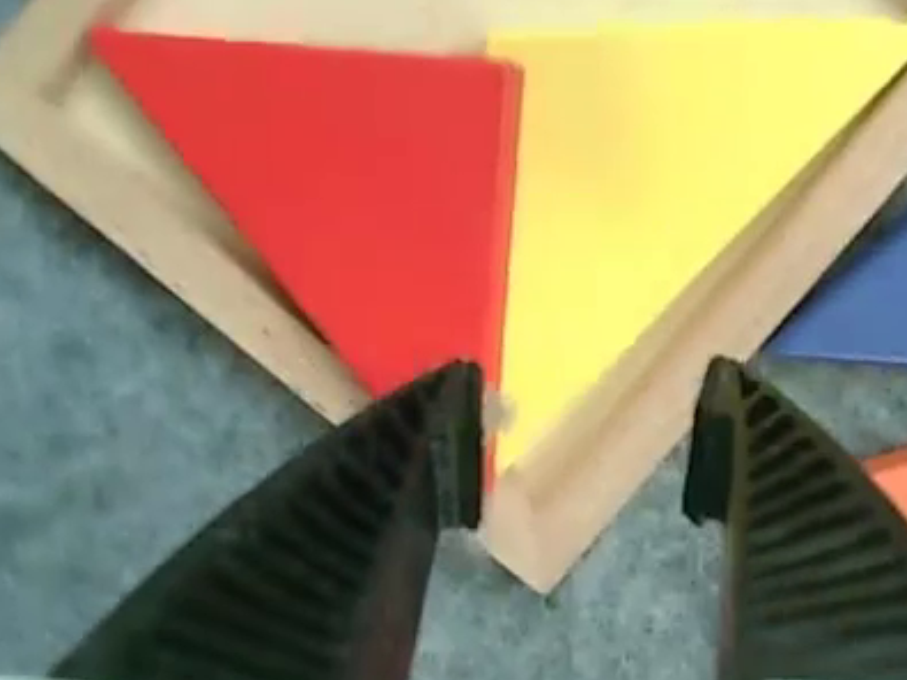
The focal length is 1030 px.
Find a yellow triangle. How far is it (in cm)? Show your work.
Position in the image: (664, 134)
Opposite edges: (497, 33), (720, 252)
Span in pixels = √((720 − 497)² + (252 − 33)²) = 313 px
True span ≈ 4.8 cm
Depth = focal length × true span / span in pixels = 1030 × 4.8 / 313 = 15.8 cm
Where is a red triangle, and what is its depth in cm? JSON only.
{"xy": [357, 164], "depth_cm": 16.0}
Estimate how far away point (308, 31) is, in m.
0.166
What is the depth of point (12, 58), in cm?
16.1
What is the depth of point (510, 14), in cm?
16.5
